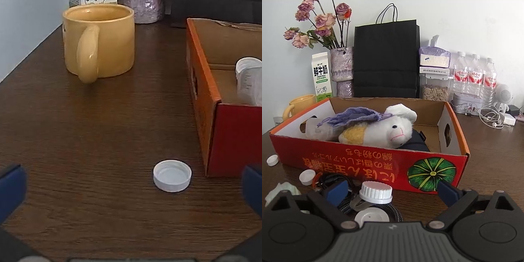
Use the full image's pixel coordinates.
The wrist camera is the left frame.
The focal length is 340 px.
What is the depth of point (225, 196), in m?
0.245
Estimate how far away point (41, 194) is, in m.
0.247
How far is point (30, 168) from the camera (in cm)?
27.4
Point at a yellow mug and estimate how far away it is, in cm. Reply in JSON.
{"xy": [99, 44], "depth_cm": 40.6}
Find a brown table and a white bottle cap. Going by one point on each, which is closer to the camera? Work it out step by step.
Brown table: at (55, 133), depth ~ 32.1 cm
White bottle cap: at (171, 176), depth ~ 25.4 cm
Compare the depths: 25.4 < 32.1
Closer: white bottle cap
